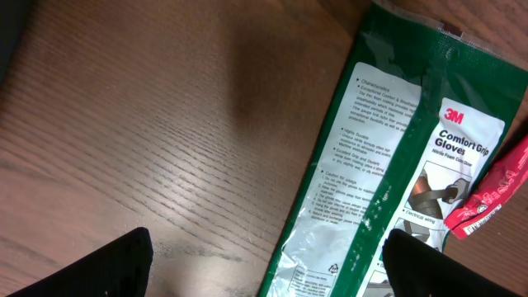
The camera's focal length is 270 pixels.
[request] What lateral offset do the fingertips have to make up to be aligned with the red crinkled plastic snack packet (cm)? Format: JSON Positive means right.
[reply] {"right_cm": 18.2}
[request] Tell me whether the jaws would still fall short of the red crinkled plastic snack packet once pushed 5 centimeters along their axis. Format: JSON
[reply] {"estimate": true}
